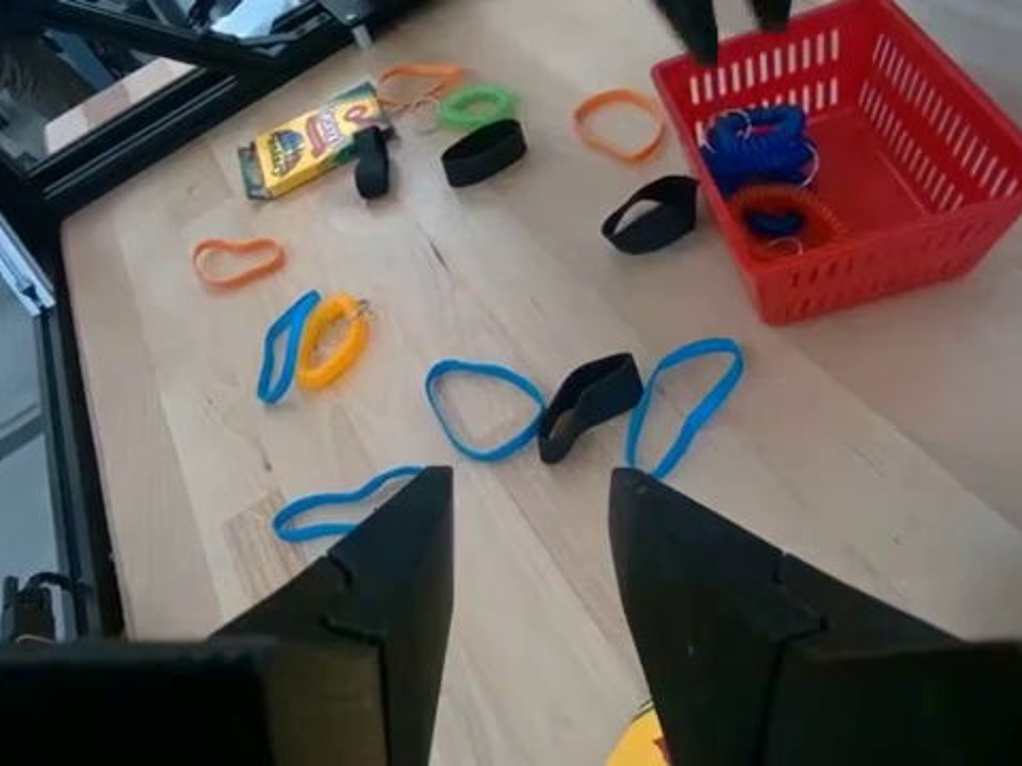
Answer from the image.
From this vantage point, how far off is the black clip? Answer in millimeters. Return JSON.
Answer: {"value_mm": 302}
From this vantage point, how far off is the yellow coil at <337, 339>? Answer in millimeters. Return JSON.
Answer: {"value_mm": 391}
From this vantage point, how far off is the blue coil at <750, 145>? Answer in millimeters. Return JSON.
Answer: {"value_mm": 336}
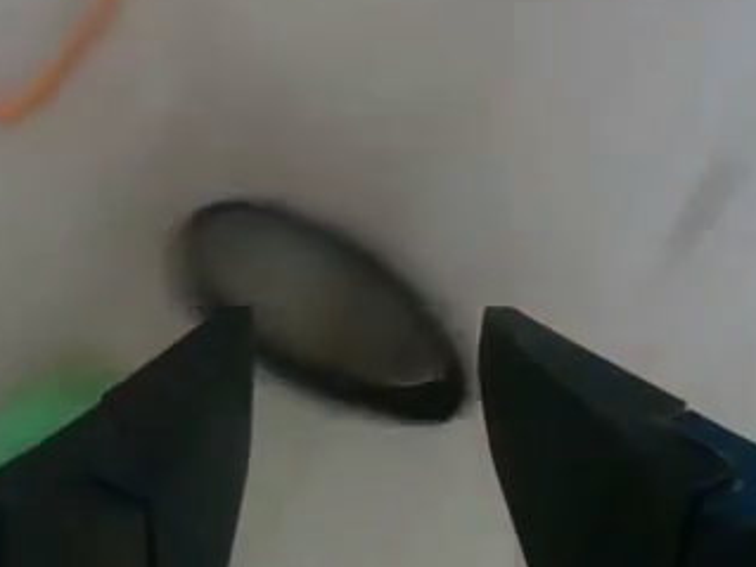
From this vantage point, how far off is the small black oval clip? Answer in millimeters. Return JSON.
Answer: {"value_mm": 138}
